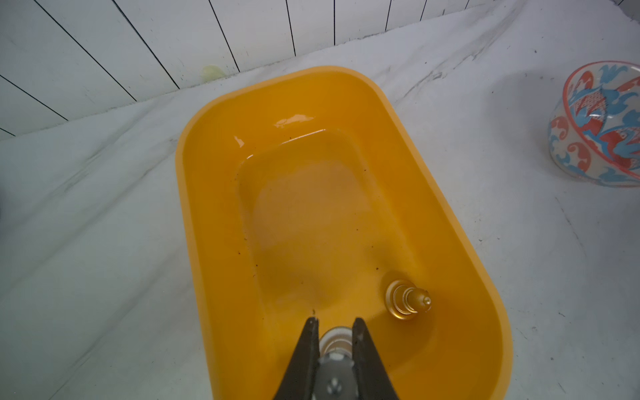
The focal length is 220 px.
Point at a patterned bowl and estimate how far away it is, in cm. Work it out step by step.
Pixel: (585, 143)
Opposite edges: (593, 62), (593, 182)
Apparent size = 182 - 62 = 120 px
Physical size ~ 10.0 cm
Depth = focal length * physical size / apparent size = 220 * 10.0 / 120 = 18.3 cm
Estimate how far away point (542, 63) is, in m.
0.27
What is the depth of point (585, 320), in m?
0.18
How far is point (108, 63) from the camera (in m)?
0.24
